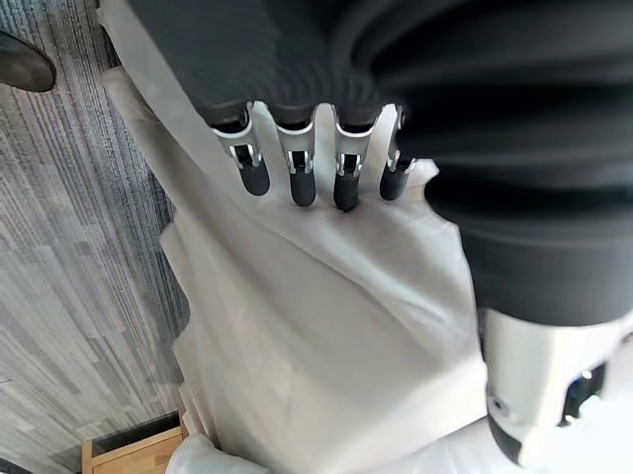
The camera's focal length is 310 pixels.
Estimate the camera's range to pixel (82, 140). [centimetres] 57
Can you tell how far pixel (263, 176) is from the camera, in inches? 6
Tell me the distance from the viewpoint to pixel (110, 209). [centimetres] 69
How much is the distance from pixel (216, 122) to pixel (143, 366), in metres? 1.32
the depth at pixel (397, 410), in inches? 6
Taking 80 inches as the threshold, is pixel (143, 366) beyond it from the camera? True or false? False.
